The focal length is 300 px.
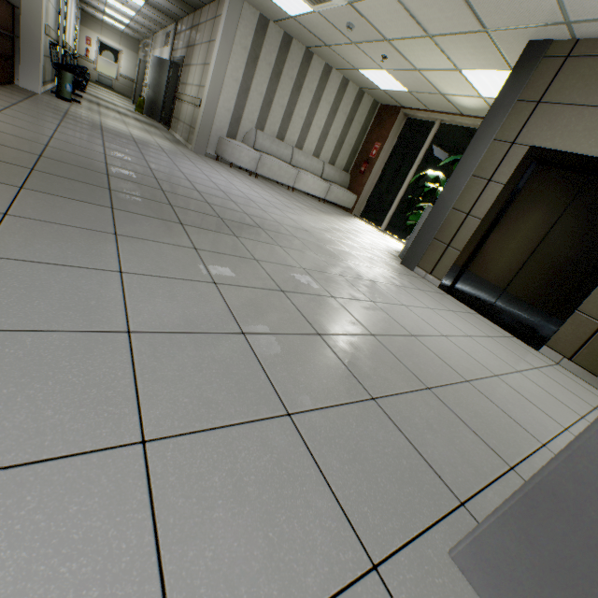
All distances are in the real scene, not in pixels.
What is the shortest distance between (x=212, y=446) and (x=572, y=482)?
0.93m

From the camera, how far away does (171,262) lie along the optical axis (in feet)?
6.07

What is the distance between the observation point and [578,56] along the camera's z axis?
11.5ft

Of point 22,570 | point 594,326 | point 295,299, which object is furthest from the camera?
point 594,326

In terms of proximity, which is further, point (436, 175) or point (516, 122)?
point (436, 175)

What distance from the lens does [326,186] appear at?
9008 mm

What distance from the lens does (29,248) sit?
1.40 metres

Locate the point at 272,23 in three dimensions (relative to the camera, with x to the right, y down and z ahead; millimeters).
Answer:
(-620, -6406, 6961)

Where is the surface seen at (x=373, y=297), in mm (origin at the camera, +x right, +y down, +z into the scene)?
(710, -13, 2859)

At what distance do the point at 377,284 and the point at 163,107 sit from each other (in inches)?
465

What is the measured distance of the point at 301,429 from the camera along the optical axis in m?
1.10

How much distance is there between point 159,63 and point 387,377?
1400 centimetres

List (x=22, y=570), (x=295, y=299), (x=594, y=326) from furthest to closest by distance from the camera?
1. (x=594, y=326)
2. (x=295, y=299)
3. (x=22, y=570)

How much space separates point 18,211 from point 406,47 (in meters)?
6.53

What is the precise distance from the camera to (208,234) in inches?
101

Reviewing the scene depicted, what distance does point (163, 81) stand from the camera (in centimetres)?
1073

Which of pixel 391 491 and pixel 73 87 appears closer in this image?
pixel 391 491

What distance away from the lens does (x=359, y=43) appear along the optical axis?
6.07 metres

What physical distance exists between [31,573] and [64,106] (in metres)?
7.63

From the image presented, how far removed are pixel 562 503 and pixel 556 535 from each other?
3.2 inches

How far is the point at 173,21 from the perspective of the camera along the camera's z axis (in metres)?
10.7

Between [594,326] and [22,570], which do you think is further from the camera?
[594,326]

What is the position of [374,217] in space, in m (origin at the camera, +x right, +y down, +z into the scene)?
(2.37, -2.58, 9.42)
